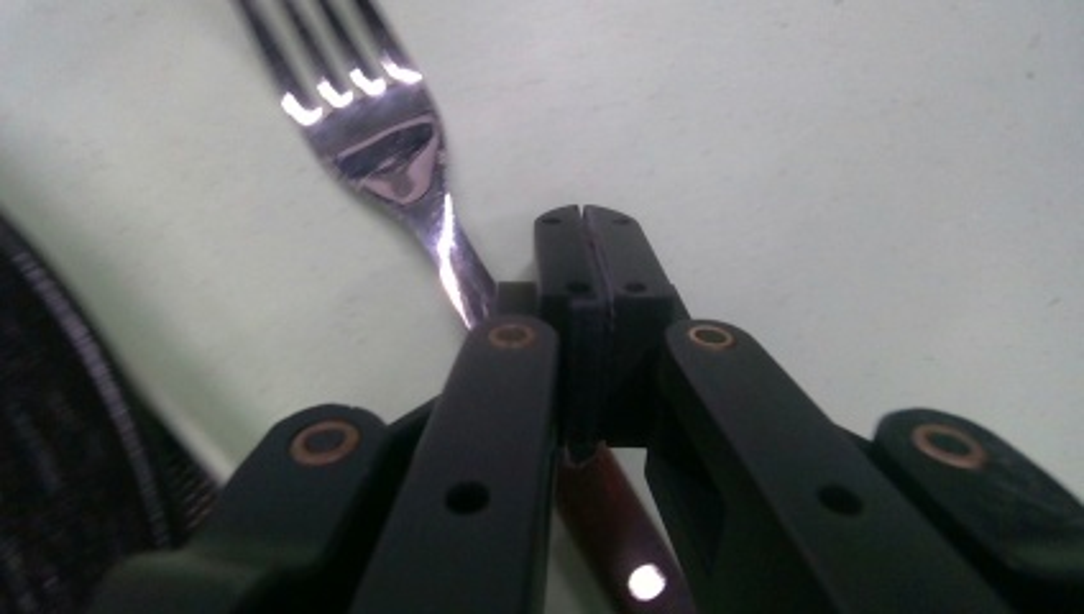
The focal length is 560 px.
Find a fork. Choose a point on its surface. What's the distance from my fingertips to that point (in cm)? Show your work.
Where the fingertips would meet: at (566, 283), depth ≈ 10.8 cm
Fork: at (364, 108), depth ≈ 10.5 cm
Forward = object depth - fingertip depth = 10.5 - 10.8 = -0.3 cm
Right of the fingertips ≈ -3.8 cm
Down from the fingertips ≈ -3.3 cm
Straight-line distance = sqrt(forward^2 + right^2 + down^2) = sqrt((-0.3)^2 + (-3.8)^2 + (-3.3)^2) = 5.0 cm
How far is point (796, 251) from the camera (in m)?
0.12
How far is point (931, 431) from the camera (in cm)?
6.5
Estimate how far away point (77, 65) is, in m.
0.10
